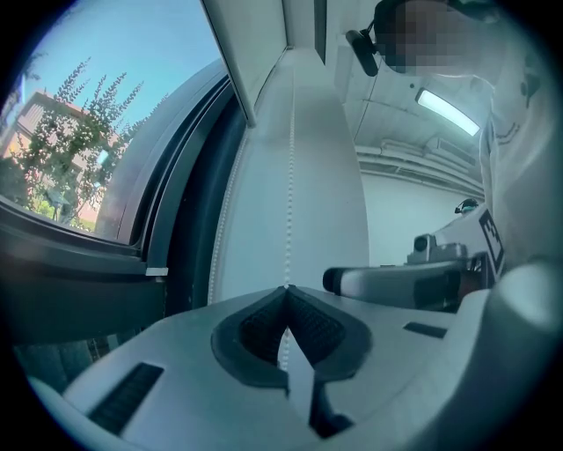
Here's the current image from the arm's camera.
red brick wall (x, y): Not in frame
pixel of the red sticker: Red sticker not found
